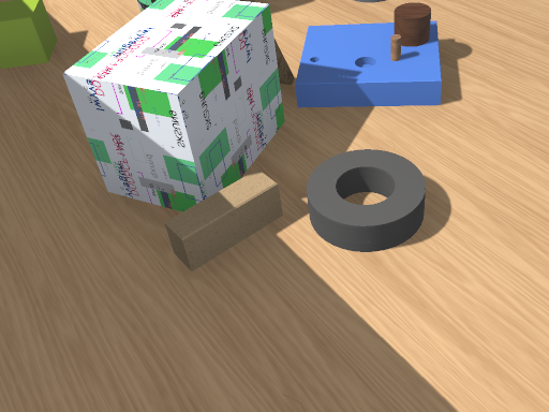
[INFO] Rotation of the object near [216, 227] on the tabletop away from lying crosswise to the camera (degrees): 38
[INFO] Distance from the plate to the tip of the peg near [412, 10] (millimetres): 21
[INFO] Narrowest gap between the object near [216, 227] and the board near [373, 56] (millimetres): 98
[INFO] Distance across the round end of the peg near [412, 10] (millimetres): 25
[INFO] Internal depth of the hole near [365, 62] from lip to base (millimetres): 6
